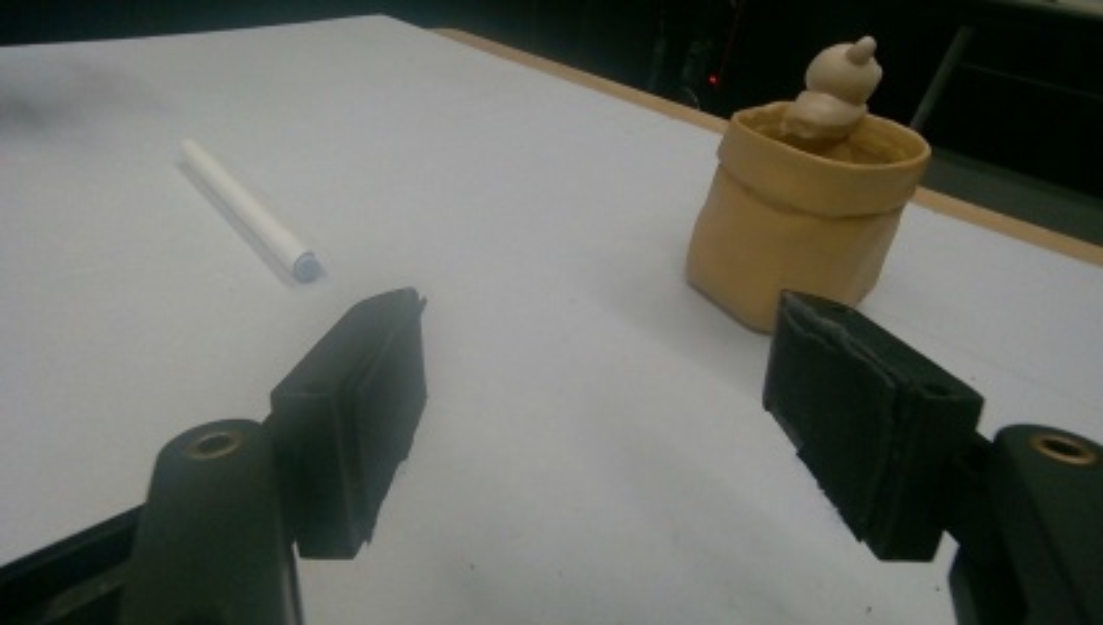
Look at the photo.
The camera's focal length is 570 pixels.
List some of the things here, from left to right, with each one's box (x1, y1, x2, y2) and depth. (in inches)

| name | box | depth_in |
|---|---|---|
| white marker | [182, 141, 320, 281] | 9.2 |
| tan pot | [687, 102, 931, 331] | 8.2 |
| beige figurine | [783, 36, 882, 141] | 8.8 |

